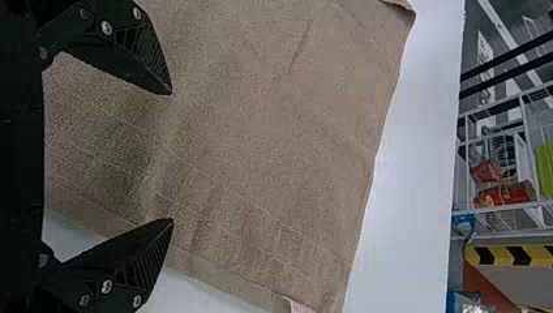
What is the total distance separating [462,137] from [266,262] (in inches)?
92.67

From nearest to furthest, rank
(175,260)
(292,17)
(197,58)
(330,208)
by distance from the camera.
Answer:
(175,260)
(197,58)
(330,208)
(292,17)

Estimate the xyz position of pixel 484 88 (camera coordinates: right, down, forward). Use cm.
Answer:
(156.9, -51.8, 215.9)

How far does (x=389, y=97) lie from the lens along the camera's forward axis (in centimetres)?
42.6

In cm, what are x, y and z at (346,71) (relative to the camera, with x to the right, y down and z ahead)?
(8.9, -11.4, 38.2)

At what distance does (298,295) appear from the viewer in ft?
0.804

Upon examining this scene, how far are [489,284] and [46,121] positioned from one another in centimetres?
273.5

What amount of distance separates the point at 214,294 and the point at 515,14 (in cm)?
797.2

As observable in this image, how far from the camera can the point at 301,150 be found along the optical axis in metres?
0.295

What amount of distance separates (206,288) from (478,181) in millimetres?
1703

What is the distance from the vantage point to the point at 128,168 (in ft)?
0.649

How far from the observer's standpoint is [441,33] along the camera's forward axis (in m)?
0.639

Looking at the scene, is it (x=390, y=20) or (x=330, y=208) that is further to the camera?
(x=390, y=20)

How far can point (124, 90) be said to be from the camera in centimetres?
21.2

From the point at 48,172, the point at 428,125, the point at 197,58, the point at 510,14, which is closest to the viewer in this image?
the point at 48,172

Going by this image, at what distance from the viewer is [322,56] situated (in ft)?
1.187

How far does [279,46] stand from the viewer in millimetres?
322

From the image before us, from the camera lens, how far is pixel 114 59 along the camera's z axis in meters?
0.143

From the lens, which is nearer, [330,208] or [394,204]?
[330,208]

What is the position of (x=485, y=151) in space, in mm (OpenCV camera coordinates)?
(1517, -25, 2076)

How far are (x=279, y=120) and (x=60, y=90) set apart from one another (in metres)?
0.179

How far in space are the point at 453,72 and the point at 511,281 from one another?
82.27 inches

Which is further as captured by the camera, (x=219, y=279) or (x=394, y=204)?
(x=394, y=204)
